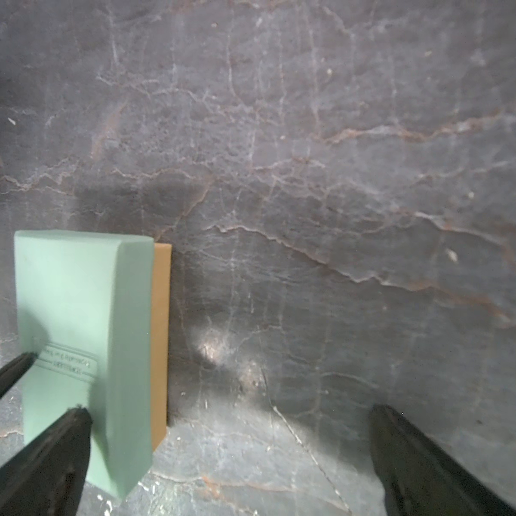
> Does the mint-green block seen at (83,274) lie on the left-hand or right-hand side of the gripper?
Left.
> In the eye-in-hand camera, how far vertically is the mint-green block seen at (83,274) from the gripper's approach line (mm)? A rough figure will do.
Up 44 mm.
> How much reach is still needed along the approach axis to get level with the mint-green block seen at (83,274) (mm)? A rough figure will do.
14 mm.
